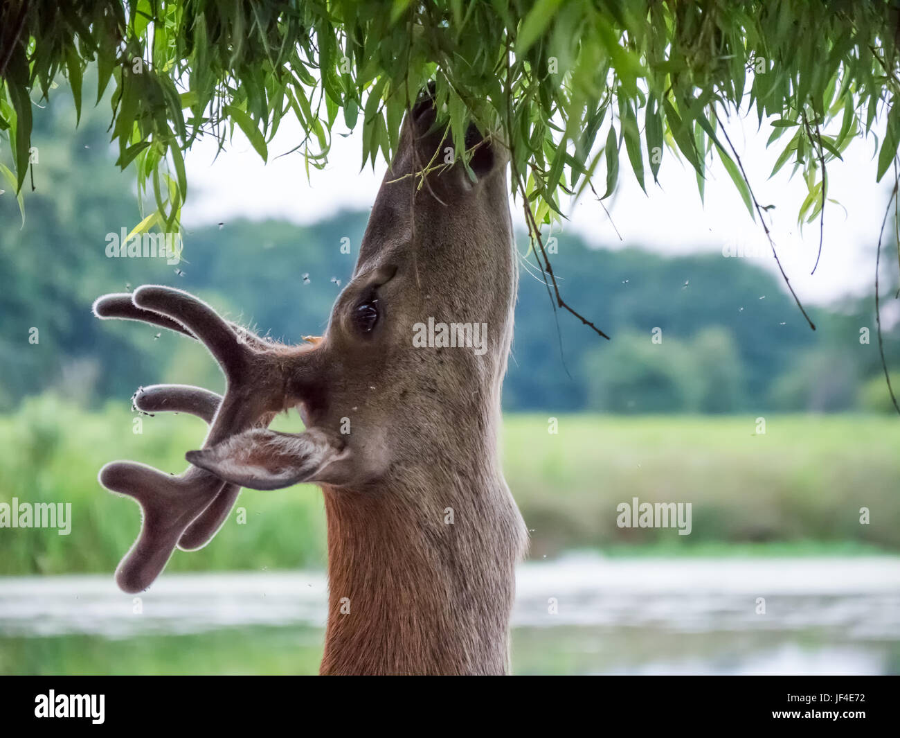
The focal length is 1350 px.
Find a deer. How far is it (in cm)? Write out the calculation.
Pixel: (368, 425)
Endpoints: (332, 673), (417, 101)
Size in the image = √((417 − 332)² + (673 − 101)²) = 578 px
True size ≈ 64.4 cm
Distance from the camera = focal length × true size ÷ size in the image = 1350 × 64.4 ÷ 578 = 150.4 cm
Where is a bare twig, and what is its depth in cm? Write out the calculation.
Pixel: (761, 219)
Endpoints: (714, 109), (813, 329)
Size in the image = √((813 − 714)² + (329 − 109)²) = 241 px
True size ≈ 24.5 cm
Distance from the camera = focal length × true size ÷ size in the image = 1350 × 24.5 ÷ 241 = 137.2 cm
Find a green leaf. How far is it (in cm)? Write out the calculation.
Pixel: (633, 141)
Endpoints: (624, 101), (644, 192)
Size in the image = √((644 − 624)² + (192 − 101)²) = 93 px
True size ≈ 9.4 cm
Distance from the camera = focal length × true size ÷ size in the image = 1350 × 9.4 ÷ 93 = 136.5 cm
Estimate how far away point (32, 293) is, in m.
1.915
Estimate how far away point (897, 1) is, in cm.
142.6
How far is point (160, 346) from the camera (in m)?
1.904
